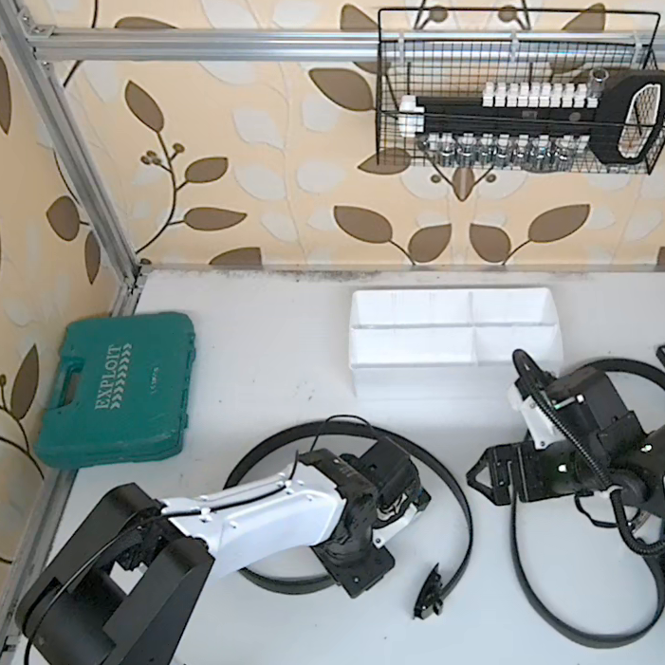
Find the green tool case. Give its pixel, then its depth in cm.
(123, 385), 100.9 cm
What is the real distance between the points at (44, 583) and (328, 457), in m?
0.277
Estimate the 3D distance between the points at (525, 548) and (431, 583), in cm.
14.0
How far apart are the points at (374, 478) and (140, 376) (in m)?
0.471
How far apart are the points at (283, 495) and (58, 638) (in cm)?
19.0
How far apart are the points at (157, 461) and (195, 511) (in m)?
0.518
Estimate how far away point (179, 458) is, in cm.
100.4
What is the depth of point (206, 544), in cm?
48.6
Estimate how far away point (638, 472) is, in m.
0.632
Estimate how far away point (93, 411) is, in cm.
99.0
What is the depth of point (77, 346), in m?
1.059
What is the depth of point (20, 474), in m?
0.954
